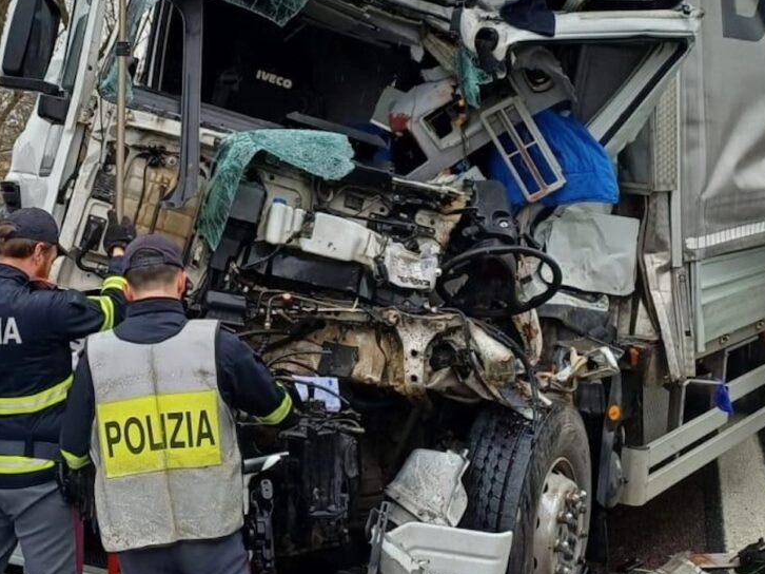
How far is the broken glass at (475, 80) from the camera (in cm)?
346.3
